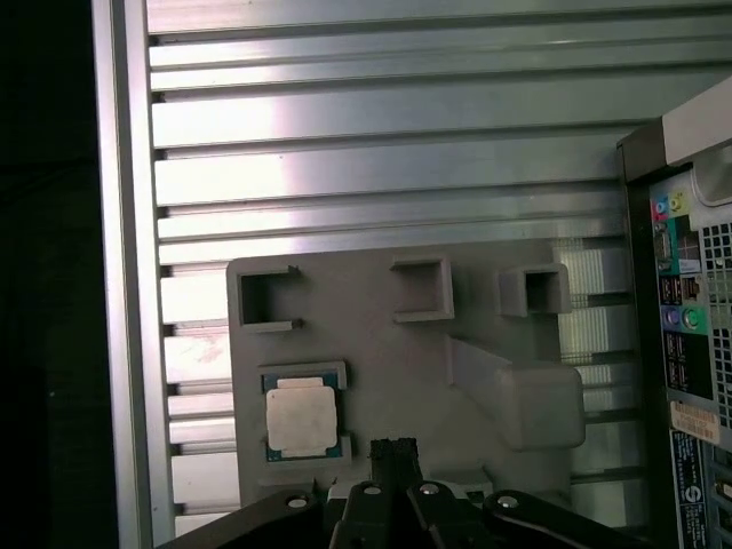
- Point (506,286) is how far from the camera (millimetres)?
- 284 millimetres
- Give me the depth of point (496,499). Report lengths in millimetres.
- 109 millimetres
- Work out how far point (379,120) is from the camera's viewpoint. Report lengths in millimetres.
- 309 millimetres
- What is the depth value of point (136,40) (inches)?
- 12.1 inches
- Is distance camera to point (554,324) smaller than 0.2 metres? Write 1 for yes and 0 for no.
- 0
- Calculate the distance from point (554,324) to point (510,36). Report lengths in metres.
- 0.201 metres
